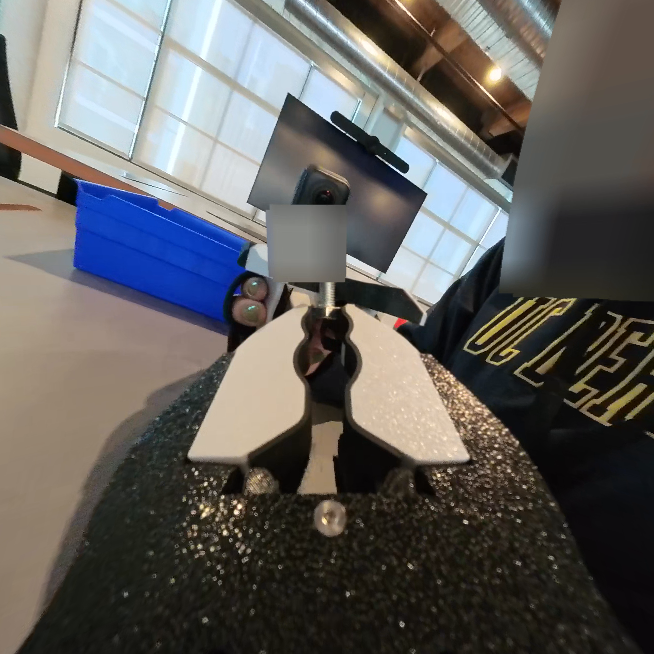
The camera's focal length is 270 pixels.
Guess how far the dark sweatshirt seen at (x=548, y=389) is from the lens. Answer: Roughly 0.207 m.
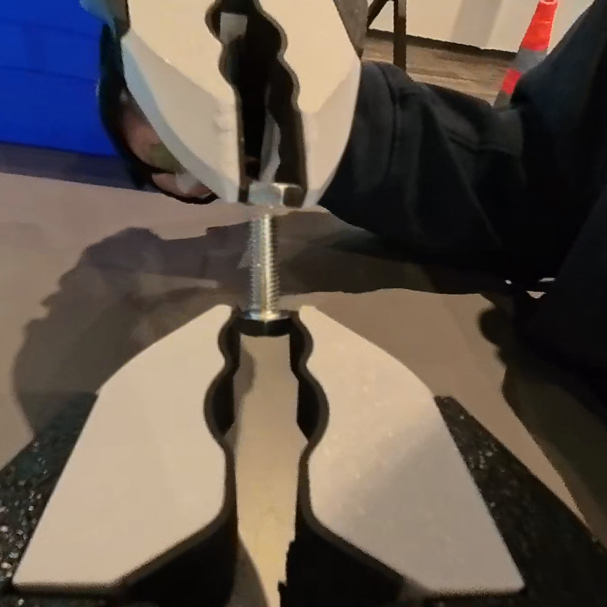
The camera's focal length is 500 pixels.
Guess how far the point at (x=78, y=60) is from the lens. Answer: Roughly 0.316 m.
